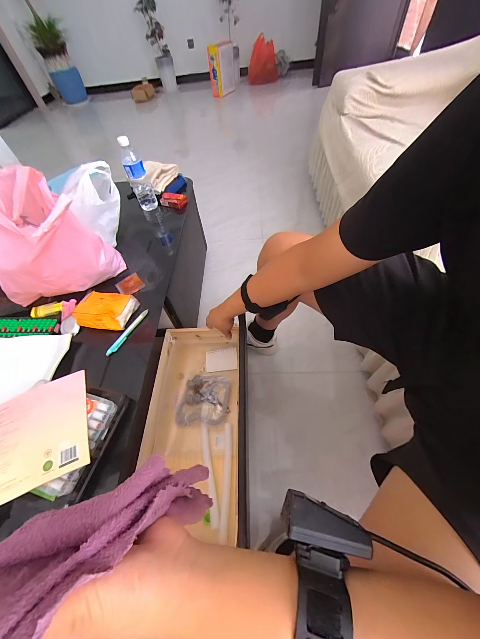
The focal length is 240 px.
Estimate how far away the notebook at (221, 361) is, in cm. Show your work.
Edge pixels: (205, 360), (237, 360)
True size across the view ~ 10.6 cm
Size in pixels = 237 - 205 = 32 px
Depth = focal length * true size / size in pixels = 240 * 10.6 / 32 = 79.5 cm
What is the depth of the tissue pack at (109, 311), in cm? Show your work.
Edge pixels: (76, 305), (135, 310)
True size across the view ~ 14.6 cm
Size in pixels = sqrt((135 - 76)**2 + (310 - 305)**2) = 59 px
Depth = focal length * true size / size in pixels = 240 * 14.6 / 59 = 59.4 cm
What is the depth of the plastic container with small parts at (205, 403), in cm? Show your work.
Edge pixels: (177, 408), (228, 408)
True size across the view ~ 15.1 cm
Size in pixels = 228 - 177 = 51 px
Depth = focal length * true size / size in pixels = 240 * 15.1 / 51 = 71.1 cm
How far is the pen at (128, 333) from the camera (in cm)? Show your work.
Edge pixels: (148, 309), (107, 356)
True size across the view ~ 14.9 cm
Size in pixels = sqrt((148 - 107)**2 + (356 - 309)**2) = 62 px
Depth = focal length * true size / size in pixels = 240 * 14.9 / 62 = 57.7 cm
